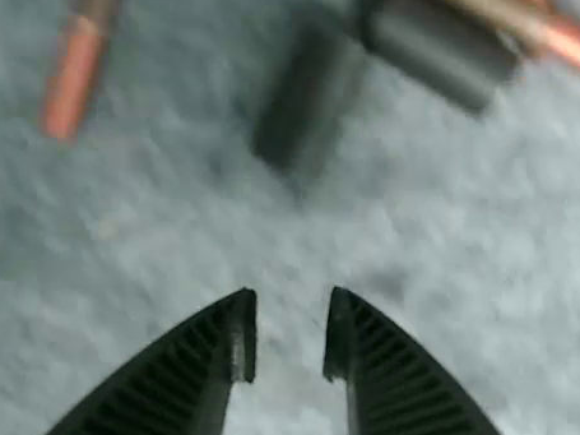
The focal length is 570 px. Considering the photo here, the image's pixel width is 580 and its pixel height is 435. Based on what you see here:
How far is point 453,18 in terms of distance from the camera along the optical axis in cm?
13.0

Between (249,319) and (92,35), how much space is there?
0.077 m

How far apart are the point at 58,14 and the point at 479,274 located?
12.7cm

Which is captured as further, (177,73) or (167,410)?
(177,73)

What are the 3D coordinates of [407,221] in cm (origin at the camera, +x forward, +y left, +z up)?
(15.0, -3.1, -0.1)

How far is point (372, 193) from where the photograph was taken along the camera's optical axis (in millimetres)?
149

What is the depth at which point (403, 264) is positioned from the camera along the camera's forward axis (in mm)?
151

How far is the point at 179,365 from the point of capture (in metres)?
0.102

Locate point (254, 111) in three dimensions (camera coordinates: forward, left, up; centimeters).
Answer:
(14.6, 0.9, 2.7)

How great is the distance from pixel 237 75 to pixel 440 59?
1.97 inches

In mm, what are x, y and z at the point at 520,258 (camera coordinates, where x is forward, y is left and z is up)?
(150, -60, -11)

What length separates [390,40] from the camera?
0.426 ft

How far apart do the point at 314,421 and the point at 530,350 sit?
0.061 m

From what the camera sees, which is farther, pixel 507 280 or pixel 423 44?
pixel 507 280

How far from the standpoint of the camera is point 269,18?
14.2 cm

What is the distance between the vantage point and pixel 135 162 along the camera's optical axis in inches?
5.87

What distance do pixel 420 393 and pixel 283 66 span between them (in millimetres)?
86

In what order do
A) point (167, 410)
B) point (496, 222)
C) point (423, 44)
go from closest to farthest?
point (167, 410) < point (423, 44) < point (496, 222)

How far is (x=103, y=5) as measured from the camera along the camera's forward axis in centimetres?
13.5

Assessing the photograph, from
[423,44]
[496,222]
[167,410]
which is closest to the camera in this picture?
[167,410]

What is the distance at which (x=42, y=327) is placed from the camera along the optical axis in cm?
15.6

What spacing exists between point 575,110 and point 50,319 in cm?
14.7
